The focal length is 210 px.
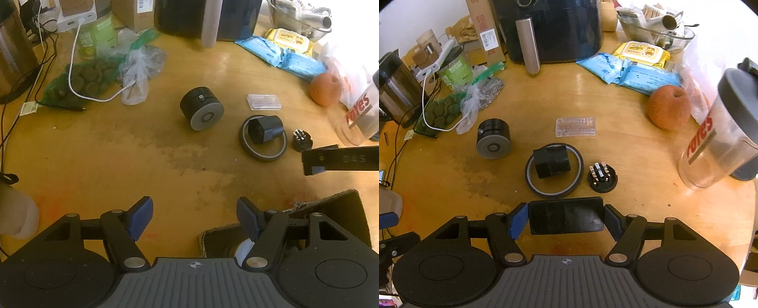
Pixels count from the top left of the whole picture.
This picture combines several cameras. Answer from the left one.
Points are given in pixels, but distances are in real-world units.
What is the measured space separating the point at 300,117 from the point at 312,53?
26.8cm

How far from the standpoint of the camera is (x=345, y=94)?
39.2 cm

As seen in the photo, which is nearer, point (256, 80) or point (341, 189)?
point (341, 189)

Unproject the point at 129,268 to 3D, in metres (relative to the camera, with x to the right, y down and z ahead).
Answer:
(-0.020, 0.037, 0.059)

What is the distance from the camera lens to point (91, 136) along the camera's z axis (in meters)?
0.32

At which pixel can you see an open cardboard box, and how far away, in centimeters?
(336, 210), 25.8 centimeters

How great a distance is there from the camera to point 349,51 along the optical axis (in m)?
0.34

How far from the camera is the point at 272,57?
42.7cm

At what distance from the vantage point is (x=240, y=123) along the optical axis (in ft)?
1.15

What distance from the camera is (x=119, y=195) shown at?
27.7 cm

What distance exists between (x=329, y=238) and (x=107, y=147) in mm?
309

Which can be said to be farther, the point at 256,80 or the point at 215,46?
the point at 215,46

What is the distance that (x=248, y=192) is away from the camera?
293mm

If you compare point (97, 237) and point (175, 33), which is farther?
point (175, 33)

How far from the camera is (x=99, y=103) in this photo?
348 mm

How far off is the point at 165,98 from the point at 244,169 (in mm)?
186

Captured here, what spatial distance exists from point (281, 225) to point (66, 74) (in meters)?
0.40

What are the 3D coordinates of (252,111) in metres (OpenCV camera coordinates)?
(0.117, -0.080, 0.366)
